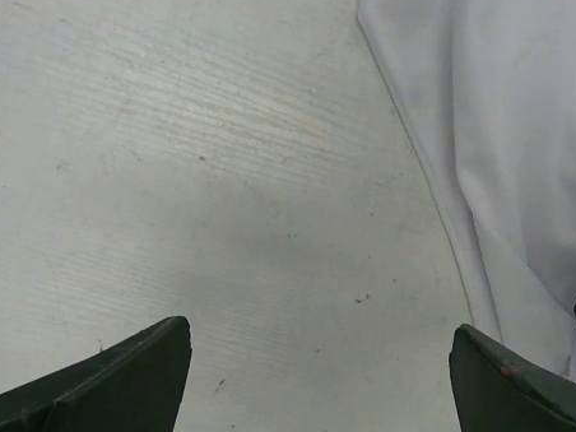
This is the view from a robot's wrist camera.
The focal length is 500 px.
Taken left-right from the claw, the cloth at (529, 72) is located 12.1 cm right.
Counting only the direction the gripper points, the cloth at (529, 72) is ahead of the jaw tips by 20.9 cm.
